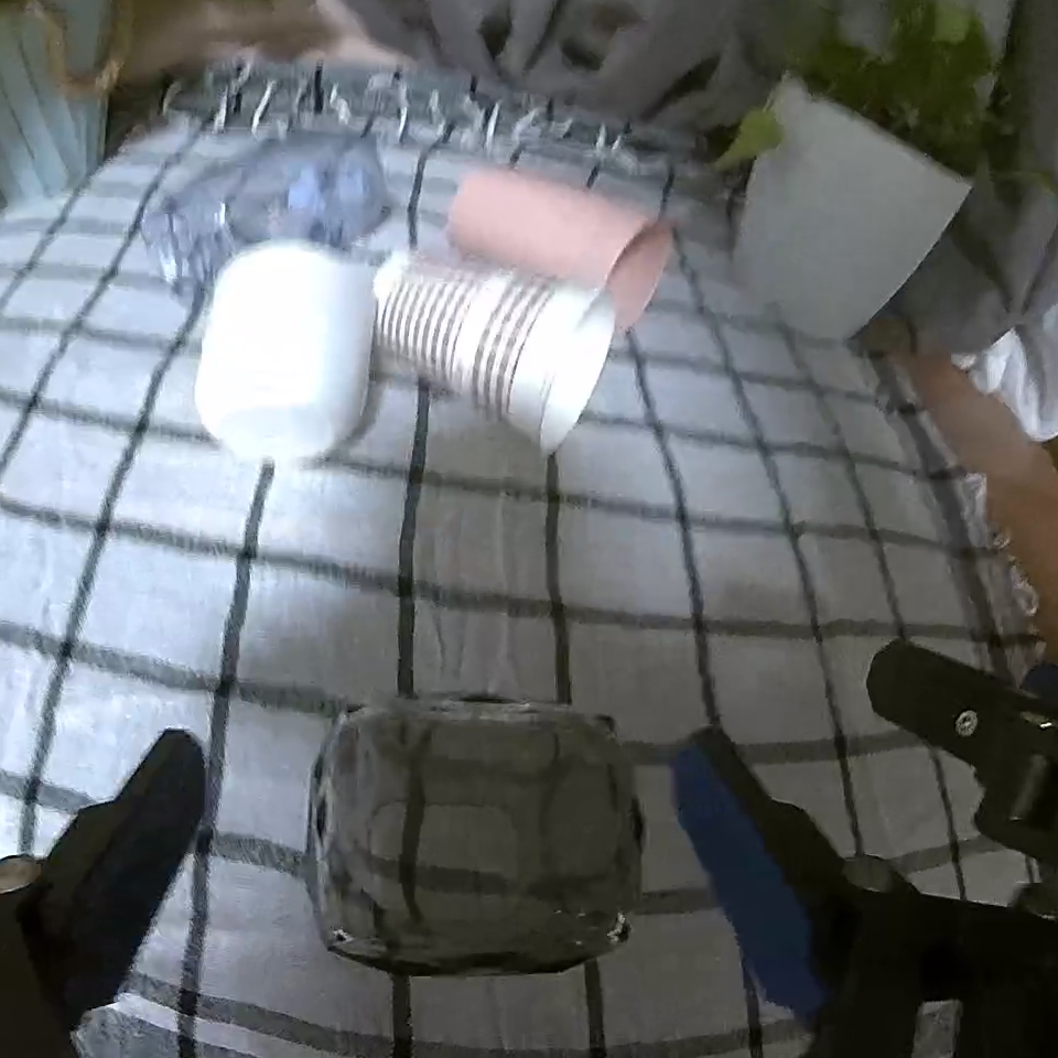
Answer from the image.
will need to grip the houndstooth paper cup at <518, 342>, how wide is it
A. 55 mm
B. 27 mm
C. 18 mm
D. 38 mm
A.
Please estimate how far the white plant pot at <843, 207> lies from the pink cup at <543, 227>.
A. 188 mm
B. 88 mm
A.
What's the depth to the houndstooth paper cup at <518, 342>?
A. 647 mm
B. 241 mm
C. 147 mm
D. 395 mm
B.
